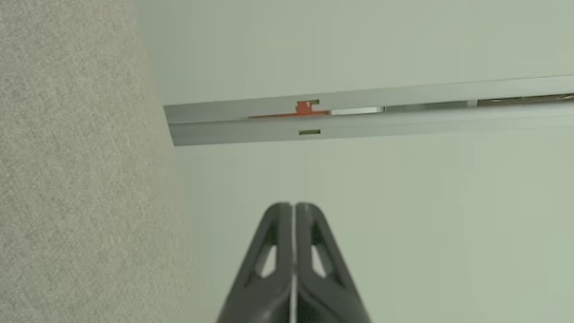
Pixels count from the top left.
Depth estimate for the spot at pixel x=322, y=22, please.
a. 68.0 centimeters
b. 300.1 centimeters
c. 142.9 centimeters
a.
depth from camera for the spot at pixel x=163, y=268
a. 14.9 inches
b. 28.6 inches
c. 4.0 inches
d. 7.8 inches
a.
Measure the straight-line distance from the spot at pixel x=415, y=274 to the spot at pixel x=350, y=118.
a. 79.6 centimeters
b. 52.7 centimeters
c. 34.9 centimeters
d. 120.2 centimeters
c.
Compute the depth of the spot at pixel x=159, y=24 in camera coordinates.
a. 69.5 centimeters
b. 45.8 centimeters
a.
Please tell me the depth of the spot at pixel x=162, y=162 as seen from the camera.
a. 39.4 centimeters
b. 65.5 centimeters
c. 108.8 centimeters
a.
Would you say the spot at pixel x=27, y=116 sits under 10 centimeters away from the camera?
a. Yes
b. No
b.
